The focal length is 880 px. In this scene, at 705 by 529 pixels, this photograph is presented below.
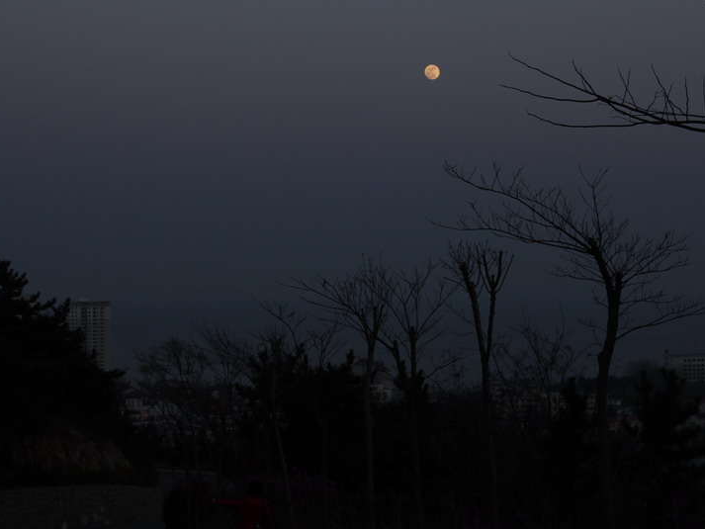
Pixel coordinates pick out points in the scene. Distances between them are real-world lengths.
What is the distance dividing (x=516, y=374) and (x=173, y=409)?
40.7ft

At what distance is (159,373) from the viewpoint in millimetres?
28870

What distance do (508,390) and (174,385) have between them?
36.6 feet

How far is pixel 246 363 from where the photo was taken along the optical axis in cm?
2169

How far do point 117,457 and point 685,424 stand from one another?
70.8 feet

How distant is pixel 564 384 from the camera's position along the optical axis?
80.0 ft

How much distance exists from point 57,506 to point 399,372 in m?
17.1

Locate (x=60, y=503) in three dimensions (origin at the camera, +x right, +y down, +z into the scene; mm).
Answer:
(-9236, 7579, 28000)

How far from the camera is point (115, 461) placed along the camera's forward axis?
115ft

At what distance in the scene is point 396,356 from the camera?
15460mm

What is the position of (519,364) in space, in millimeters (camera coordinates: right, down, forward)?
(4917, 2940, 25991)

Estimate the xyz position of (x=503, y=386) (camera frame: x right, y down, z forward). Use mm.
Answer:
(4489, 3610, 26211)

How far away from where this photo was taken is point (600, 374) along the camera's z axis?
8.42 m

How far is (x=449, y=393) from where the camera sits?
31072 millimetres

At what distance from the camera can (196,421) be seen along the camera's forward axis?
95.2ft

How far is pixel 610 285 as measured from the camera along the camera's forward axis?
857cm

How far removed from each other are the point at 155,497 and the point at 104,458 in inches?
99.0
